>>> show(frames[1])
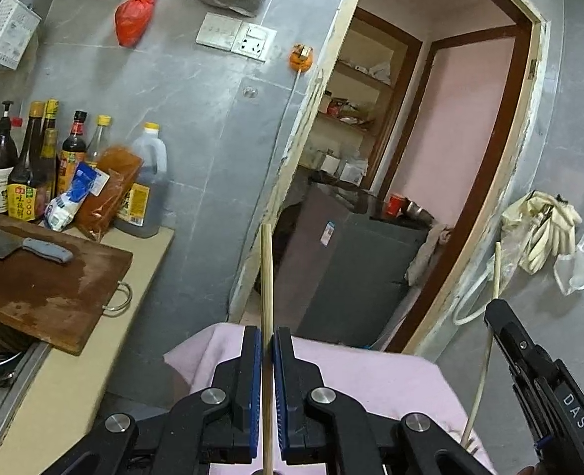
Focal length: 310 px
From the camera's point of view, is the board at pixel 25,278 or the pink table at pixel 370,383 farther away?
The pink table.

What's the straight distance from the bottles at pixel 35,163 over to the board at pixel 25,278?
0.285 metres.

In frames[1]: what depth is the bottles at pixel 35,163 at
0.457 metres.

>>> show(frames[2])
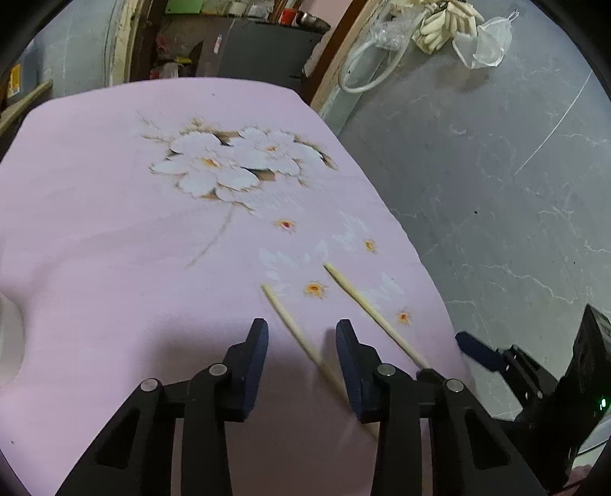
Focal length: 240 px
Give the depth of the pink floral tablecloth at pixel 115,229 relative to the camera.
0.116 metres.

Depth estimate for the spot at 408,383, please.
0.069 metres.

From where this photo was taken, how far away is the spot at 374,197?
0.243 metres.

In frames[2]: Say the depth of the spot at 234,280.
0.131 metres.

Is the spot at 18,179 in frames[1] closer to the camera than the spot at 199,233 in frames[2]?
No.

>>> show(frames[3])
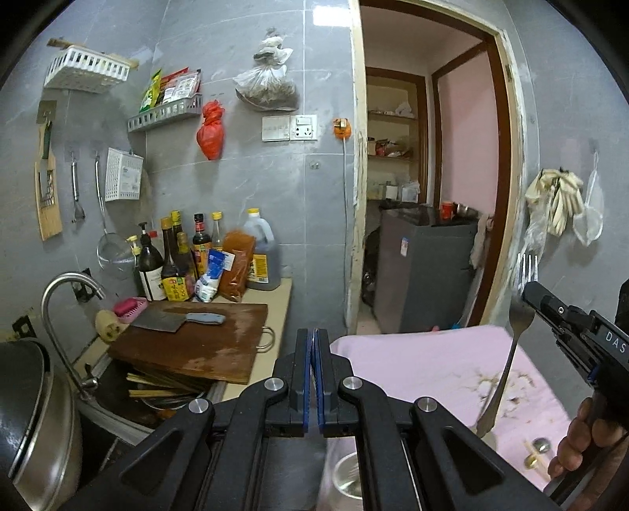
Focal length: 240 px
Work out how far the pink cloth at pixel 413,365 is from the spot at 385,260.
1.172 metres.

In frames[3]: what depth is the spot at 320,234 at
0.791 metres.

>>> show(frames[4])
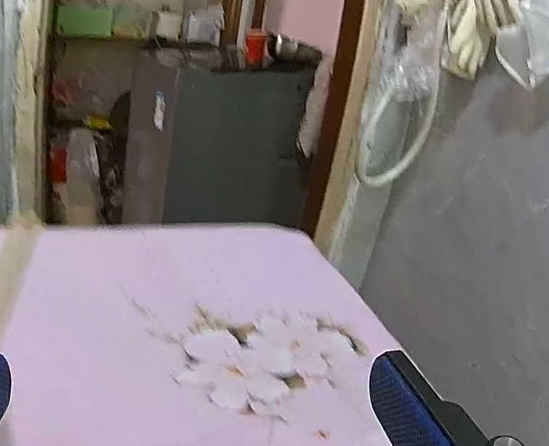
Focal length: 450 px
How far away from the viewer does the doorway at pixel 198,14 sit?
1.863 metres.

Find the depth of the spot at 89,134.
1.693 metres.

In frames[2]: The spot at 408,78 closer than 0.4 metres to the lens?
No.

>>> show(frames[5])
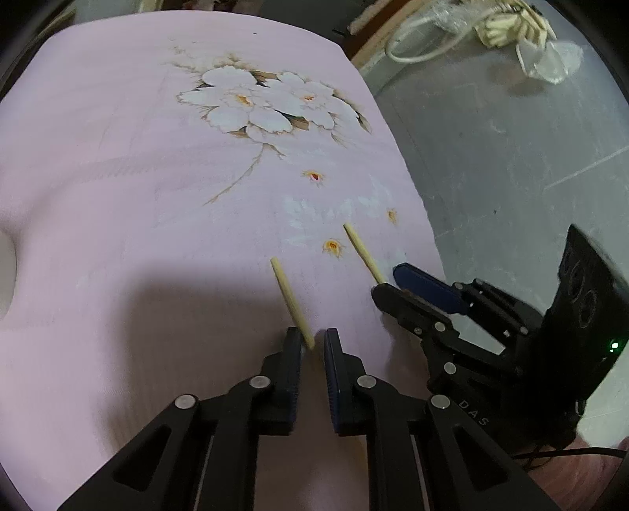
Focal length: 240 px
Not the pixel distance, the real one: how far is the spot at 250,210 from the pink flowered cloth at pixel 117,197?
0.077 metres.

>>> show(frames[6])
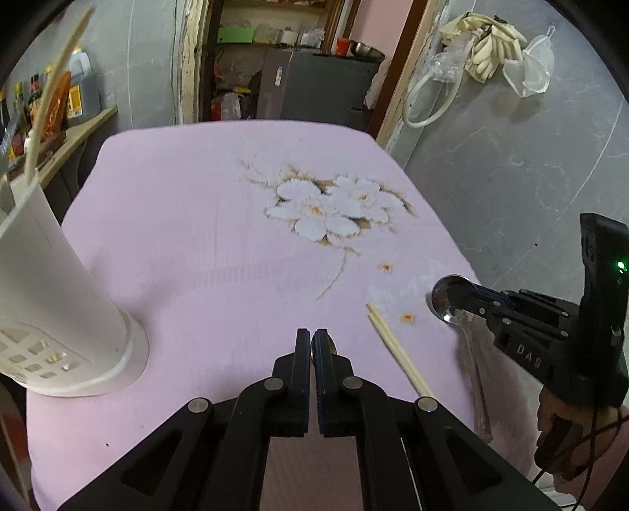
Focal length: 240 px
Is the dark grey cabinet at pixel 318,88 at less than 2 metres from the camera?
Yes.

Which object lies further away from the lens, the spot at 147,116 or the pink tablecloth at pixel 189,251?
The spot at 147,116.

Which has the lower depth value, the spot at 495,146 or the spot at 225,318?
The spot at 225,318.

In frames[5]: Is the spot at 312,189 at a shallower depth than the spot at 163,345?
No.

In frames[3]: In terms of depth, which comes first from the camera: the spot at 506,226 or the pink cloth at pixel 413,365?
The pink cloth at pixel 413,365.

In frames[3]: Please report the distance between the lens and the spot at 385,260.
1.554 metres.

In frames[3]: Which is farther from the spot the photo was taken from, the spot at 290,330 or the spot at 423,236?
The spot at 423,236.

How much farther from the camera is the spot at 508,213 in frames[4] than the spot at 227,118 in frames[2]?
0.541 metres.

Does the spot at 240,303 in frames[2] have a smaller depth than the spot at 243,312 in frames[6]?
Yes.

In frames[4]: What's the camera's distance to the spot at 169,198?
1.279 metres.

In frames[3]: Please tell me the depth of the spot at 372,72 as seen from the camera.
1.448 metres.

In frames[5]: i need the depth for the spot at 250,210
0.128 metres.

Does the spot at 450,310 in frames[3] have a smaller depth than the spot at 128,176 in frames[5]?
No.

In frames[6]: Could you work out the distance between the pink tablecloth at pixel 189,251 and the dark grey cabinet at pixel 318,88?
1.066 metres.

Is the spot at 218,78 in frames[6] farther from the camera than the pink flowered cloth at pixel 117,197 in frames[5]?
Yes.

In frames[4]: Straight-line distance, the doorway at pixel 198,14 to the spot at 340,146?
1.218 metres.

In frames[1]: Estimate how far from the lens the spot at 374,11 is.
1.634 metres.

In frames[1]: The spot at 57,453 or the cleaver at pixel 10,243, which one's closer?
The spot at 57,453.

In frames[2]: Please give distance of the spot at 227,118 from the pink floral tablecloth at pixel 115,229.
0.192 metres.

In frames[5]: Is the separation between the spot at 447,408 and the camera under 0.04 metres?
No.

